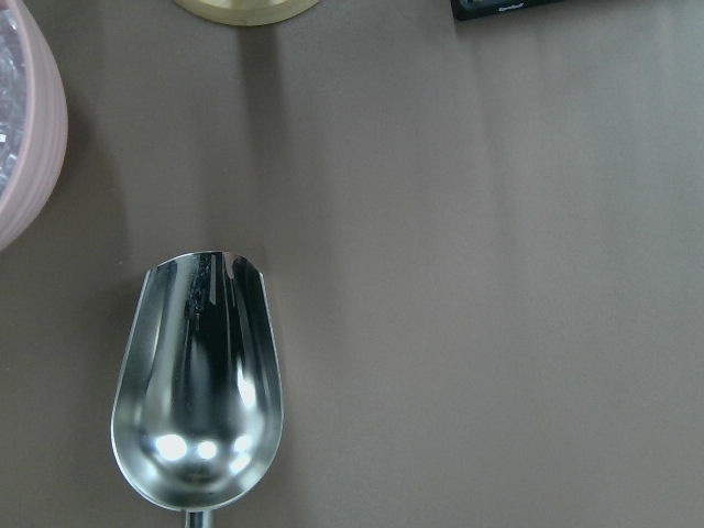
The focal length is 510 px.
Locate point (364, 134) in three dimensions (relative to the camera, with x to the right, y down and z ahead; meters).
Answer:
(0.007, -0.082, 0.328)

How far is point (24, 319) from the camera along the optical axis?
12.85 inches

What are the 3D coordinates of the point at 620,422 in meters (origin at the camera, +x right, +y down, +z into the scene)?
(0.177, 0.106, 0.336)

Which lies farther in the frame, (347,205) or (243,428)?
(347,205)

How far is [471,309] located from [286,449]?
151 millimetres

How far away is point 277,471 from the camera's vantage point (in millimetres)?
332

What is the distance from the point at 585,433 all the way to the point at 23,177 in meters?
0.365

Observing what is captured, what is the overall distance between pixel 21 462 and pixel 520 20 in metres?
0.432

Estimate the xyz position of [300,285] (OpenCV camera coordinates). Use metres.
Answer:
(-0.034, 0.015, 0.329)

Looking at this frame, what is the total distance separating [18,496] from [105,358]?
0.108 metres

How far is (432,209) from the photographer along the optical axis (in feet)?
1.084

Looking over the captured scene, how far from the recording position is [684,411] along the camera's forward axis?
33.7 cm

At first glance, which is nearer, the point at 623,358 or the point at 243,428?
the point at 243,428

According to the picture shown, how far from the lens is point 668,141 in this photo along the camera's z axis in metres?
0.333

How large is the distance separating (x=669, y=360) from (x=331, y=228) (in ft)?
0.786

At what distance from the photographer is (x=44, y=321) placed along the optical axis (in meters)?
0.327

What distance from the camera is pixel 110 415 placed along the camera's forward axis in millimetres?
327

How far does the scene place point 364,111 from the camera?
0.328 m

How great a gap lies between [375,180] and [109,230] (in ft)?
0.570

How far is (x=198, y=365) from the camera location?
0.974 ft

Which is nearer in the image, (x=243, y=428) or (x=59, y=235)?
(x=243, y=428)
